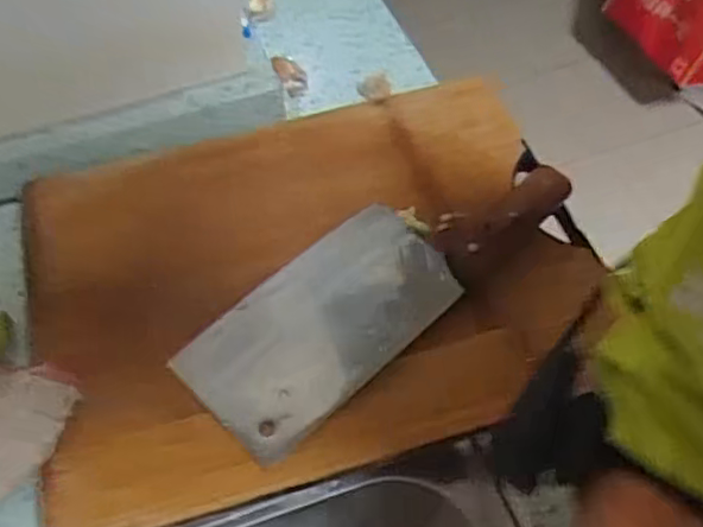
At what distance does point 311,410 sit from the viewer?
450mm

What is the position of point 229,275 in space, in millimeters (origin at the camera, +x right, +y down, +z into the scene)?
(-89, 9, 516)

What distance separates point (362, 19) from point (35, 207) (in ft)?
1.153

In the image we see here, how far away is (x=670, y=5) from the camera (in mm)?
1546

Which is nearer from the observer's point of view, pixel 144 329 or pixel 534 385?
pixel 534 385

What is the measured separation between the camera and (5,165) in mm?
546

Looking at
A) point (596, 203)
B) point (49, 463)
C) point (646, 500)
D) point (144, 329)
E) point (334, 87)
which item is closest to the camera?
point (646, 500)

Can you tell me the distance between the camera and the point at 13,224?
0.553 m

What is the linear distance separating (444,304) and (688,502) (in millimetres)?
204

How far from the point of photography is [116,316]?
1.598ft

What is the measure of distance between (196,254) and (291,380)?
12.6cm

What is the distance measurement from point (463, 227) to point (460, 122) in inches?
4.12

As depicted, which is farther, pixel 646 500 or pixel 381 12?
pixel 381 12

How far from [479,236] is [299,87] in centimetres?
23.7

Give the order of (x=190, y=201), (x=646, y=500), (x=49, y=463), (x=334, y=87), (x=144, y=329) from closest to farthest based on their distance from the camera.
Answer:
(x=646, y=500)
(x=49, y=463)
(x=144, y=329)
(x=190, y=201)
(x=334, y=87)

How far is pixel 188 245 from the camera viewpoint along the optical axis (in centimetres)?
52.0

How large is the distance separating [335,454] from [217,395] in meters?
0.083

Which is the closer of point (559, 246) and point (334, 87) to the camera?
point (559, 246)

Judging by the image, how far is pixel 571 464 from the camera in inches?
12.84

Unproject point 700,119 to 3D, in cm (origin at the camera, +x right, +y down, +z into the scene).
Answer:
(87.7, -36.4, 183.1)

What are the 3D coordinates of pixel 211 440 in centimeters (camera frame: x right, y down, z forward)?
(-8.6, 11.0, 43.8)

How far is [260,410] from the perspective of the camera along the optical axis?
0.446 metres

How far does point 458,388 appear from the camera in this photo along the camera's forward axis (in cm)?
45.8
